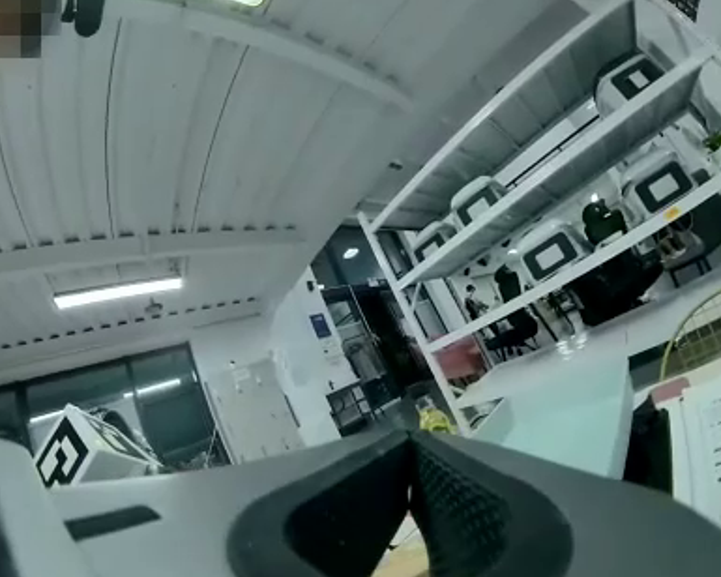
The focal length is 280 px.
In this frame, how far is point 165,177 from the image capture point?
1.95m

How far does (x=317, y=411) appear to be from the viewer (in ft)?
13.32

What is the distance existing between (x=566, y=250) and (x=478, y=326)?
56.6cm

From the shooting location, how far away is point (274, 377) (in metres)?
4.00

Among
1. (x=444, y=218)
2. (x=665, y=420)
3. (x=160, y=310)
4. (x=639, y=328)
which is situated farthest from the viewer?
(x=160, y=310)

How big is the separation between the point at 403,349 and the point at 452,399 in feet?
14.61

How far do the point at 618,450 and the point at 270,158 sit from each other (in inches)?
103.16

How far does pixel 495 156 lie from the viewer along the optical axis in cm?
149.1

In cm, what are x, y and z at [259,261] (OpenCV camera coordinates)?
(-132.7, -35.3, 370.6)

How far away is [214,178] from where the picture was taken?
2.20m

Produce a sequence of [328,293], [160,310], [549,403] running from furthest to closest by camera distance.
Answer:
[328,293]
[160,310]
[549,403]

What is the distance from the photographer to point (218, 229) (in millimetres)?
2797

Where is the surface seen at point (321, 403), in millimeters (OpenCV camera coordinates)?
(-631, 1734, 4156)

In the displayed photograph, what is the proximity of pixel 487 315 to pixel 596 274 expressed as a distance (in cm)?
92.5

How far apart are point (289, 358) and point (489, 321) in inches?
151.75

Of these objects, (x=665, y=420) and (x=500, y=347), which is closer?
(x=665, y=420)

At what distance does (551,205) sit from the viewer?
1370mm

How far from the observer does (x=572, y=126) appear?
478.3cm

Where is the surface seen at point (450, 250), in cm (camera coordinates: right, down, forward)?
(45.6, -20.1, 138.9)

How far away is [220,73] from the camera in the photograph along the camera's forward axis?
144.2cm

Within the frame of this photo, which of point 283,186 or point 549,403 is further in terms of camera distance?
point 283,186

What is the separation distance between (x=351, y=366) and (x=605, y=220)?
447.4 cm

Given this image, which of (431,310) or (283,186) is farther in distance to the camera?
(431,310)
